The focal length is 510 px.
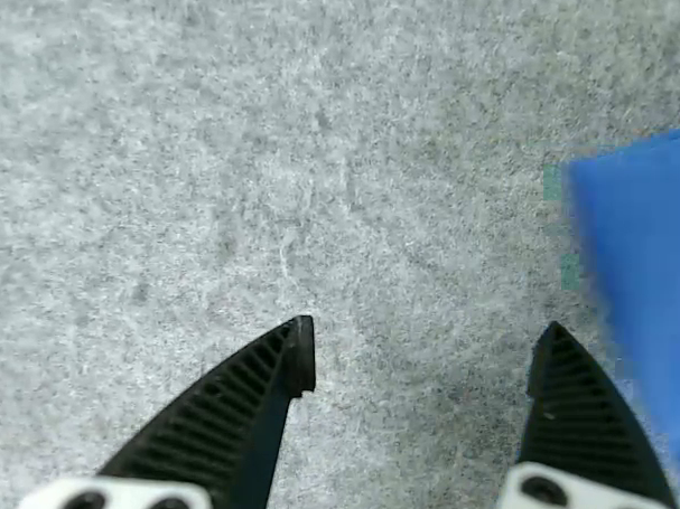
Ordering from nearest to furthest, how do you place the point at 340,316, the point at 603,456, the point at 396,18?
1. the point at 603,456
2. the point at 396,18
3. the point at 340,316

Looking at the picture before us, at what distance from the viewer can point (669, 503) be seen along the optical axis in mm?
75

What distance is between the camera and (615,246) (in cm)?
18.0

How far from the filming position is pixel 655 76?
16.8cm

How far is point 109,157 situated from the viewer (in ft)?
0.566

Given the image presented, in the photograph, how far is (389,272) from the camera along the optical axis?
0.624 ft

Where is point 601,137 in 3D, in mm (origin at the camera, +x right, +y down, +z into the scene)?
(88, -40, 174)

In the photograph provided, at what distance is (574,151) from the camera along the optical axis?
176 millimetres

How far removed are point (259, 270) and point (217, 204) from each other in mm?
29

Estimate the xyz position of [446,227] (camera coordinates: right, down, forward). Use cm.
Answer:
(3.8, -1.0, 18.5)

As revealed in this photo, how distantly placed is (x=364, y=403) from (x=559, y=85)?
140mm

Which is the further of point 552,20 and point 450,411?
point 450,411

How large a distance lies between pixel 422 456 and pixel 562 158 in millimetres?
136

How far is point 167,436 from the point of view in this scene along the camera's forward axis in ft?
0.289

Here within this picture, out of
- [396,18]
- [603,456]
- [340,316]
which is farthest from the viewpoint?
[340,316]

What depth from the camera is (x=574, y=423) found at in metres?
0.092

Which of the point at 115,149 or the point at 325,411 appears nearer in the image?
the point at 115,149

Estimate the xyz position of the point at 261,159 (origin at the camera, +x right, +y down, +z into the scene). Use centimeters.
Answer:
(-2.7, -3.3, 17.4)

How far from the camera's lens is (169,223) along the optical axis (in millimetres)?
182

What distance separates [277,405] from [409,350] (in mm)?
103

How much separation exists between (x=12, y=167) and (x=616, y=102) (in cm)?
20.5

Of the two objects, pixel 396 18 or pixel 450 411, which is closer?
pixel 396 18

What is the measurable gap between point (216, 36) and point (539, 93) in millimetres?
106
